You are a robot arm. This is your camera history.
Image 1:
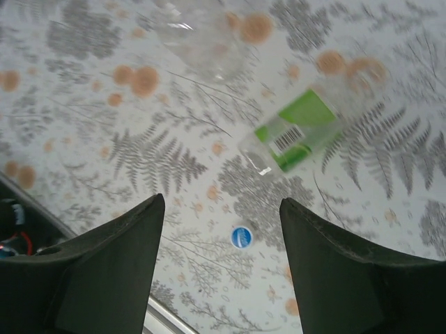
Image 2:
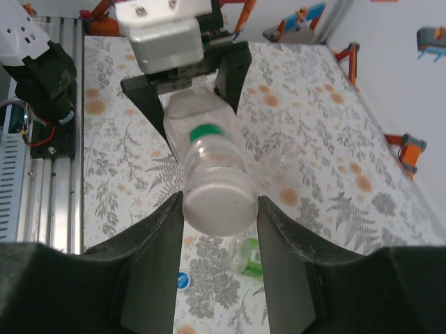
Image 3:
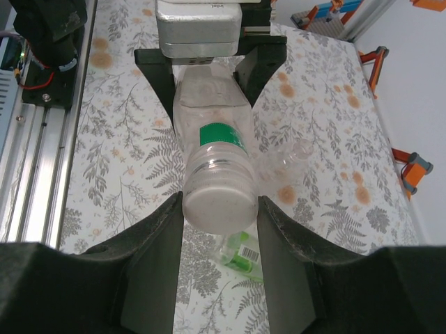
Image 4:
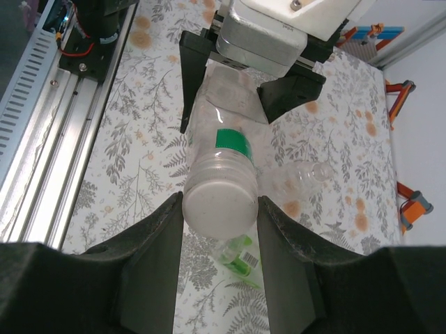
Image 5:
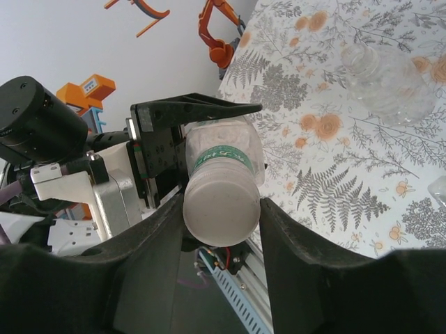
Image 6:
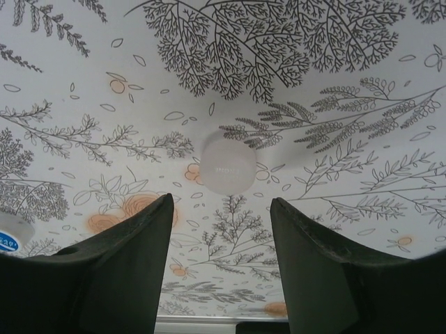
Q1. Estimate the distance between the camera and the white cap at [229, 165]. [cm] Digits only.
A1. 16.2

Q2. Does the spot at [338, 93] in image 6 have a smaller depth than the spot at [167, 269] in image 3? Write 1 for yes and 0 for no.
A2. 0

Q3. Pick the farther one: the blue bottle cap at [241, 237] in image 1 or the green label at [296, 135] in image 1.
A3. blue bottle cap

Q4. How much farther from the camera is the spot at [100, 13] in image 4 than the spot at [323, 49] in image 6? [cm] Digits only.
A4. 27.2

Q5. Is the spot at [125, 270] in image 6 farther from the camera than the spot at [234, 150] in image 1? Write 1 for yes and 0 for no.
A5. 0

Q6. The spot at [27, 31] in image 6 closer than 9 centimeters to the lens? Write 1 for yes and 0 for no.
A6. 0

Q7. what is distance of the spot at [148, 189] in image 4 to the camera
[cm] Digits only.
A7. 44.3

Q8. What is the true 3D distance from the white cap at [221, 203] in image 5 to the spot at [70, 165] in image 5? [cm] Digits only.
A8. 10.3

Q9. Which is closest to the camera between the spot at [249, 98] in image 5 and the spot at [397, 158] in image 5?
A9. spot at [397, 158] in image 5

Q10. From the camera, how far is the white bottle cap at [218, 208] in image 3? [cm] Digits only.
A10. 13.6

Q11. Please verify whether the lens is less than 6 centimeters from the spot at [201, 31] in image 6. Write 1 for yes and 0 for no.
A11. 0

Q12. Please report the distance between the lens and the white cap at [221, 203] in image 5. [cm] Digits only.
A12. 13.5

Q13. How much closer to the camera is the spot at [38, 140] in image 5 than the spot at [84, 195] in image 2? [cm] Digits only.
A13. 24.8

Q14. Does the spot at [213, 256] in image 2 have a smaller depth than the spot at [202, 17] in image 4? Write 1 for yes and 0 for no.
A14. 1

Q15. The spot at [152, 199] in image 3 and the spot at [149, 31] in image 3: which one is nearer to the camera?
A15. spot at [152, 199] in image 3

